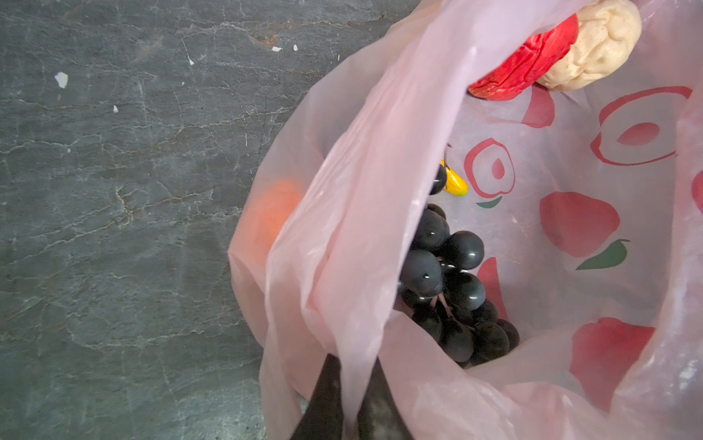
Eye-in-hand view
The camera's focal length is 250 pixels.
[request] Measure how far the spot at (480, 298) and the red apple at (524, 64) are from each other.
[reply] ~16.3cm
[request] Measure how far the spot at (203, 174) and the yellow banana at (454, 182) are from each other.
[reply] ~17.5cm
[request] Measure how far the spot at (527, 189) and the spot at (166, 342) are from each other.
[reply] ~27.9cm
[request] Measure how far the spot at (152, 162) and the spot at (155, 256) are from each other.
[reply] ~5.4cm
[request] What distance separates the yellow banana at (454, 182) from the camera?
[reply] ~19.0cm
